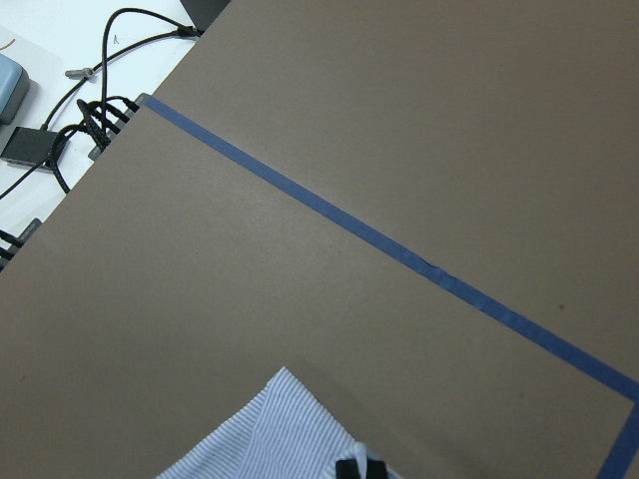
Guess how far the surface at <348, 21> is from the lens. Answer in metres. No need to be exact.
Roughly 0.37 m from the viewpoint.

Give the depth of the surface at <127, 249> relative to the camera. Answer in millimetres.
Roughly 338 mm from the viewpoint.

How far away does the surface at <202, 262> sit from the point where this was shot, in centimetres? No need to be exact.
32 cm, roughly.

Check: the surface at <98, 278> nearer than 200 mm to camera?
No

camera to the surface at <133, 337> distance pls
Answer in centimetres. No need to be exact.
It's roughly 31 cm from the lens.

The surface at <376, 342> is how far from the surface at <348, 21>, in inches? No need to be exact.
Close to 10 in.

